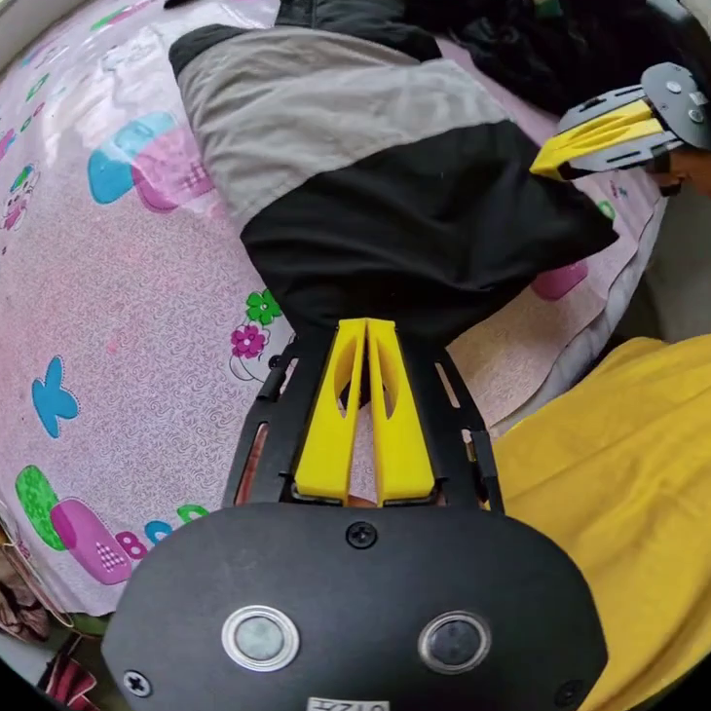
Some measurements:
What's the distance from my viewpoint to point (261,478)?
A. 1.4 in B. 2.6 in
B
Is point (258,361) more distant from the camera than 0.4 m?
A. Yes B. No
B
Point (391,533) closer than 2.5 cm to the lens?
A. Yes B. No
B
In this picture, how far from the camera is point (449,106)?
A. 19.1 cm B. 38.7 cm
A
